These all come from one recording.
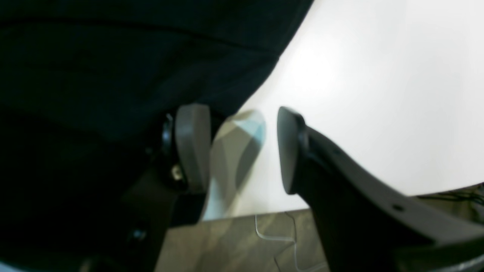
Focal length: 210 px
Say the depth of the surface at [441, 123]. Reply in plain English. Its depth is about 152 millimetres.
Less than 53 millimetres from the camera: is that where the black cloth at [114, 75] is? No.
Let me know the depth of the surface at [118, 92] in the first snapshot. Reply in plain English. It's 99 millimetres away.
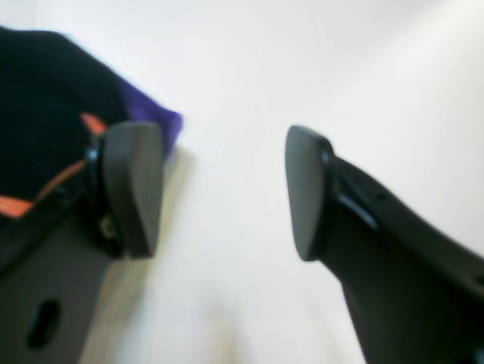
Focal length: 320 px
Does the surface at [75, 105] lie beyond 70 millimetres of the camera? Yes.
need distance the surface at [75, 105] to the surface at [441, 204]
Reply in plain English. I'd say 250 millimetres.
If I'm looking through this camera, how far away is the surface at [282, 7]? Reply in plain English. I'd say 240 millimetres.
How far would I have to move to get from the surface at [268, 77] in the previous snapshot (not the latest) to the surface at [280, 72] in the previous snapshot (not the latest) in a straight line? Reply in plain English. Looks like 9 millimetres.
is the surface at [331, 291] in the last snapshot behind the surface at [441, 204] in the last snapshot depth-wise No.
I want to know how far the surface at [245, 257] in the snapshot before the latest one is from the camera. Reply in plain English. Roughly 1053 millimetres.
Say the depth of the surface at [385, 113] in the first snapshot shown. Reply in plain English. It's 140 millimetres away.
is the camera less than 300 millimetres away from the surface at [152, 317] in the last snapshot Yes.
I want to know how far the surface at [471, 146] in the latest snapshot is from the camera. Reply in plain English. About 249 millimetres.
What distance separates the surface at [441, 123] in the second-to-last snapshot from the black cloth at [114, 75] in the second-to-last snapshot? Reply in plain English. Just about 216 millimetres.
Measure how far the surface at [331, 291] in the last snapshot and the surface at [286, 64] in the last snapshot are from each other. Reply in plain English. They're about 155 millimetres apart.
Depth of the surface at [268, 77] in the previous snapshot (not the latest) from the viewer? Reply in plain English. Roughly 116 millimetres.
